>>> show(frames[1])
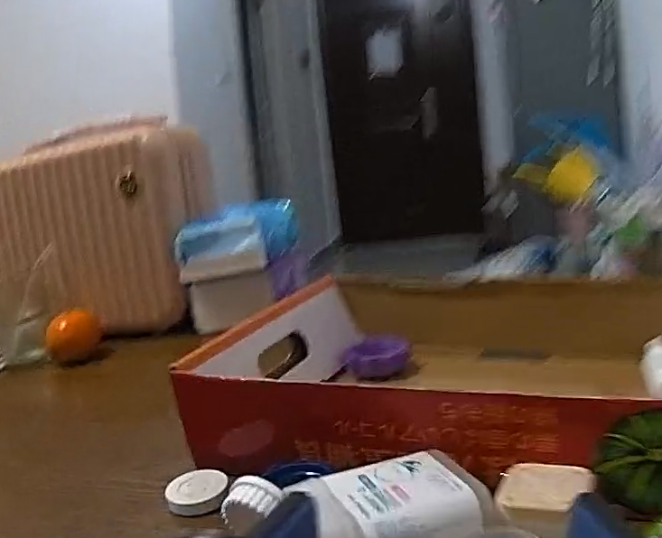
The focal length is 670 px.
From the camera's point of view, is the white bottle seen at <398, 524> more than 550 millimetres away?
no
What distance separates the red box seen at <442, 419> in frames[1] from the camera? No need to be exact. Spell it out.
three hundred twenty-six millimetres
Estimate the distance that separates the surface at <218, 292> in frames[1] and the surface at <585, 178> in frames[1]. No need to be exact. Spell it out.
two thousand one hundred ninety-nine millimetres
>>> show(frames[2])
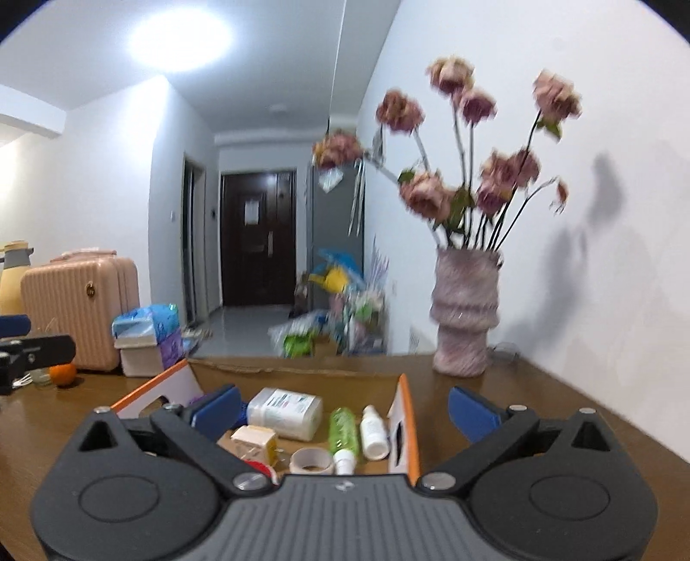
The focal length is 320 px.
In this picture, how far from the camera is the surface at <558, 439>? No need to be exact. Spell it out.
sixty-four millimetres
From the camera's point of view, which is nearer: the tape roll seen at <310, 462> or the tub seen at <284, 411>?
the tape roll
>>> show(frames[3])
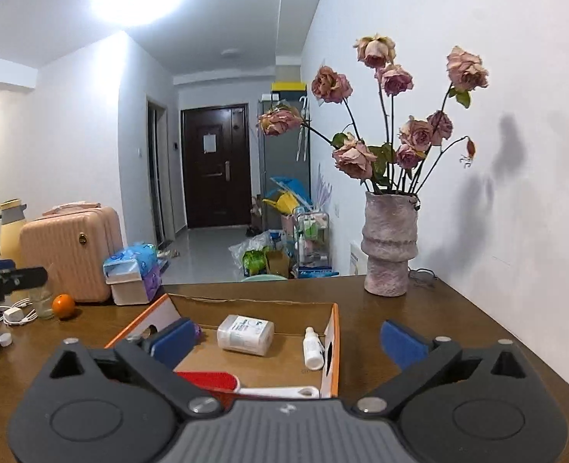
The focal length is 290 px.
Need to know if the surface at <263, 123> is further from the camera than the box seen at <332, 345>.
yes
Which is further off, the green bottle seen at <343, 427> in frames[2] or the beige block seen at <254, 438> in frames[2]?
the green bottle
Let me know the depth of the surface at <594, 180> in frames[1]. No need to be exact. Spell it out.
two thousand five hundred five millimetres
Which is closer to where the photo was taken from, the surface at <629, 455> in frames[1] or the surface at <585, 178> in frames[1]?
the surface at <629, 455> in frames[1]
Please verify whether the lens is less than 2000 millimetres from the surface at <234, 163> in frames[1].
no
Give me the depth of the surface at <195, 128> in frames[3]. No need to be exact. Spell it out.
four thousand five hundred sixty-five millimetres
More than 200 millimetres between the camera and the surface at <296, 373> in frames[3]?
yes
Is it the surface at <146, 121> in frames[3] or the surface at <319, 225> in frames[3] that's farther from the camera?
the surface at <146, 121> in frames[3]
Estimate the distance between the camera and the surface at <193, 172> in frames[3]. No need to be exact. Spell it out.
four thousand seven hundred eighteen millimetres
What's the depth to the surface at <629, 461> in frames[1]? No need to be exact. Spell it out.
two hundred eighty-four millimetres
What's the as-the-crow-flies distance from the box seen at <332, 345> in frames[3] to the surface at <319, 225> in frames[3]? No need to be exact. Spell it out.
one thousand seven hundred eighty-seven millimetres
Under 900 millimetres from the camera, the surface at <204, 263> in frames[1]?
yes
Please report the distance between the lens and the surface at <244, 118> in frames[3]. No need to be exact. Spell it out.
four thousand six hundred millimetres
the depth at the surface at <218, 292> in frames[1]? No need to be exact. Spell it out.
seven hundred eighteen millimetres
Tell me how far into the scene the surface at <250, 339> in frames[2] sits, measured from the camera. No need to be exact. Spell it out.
three thousand four hundred millimetres
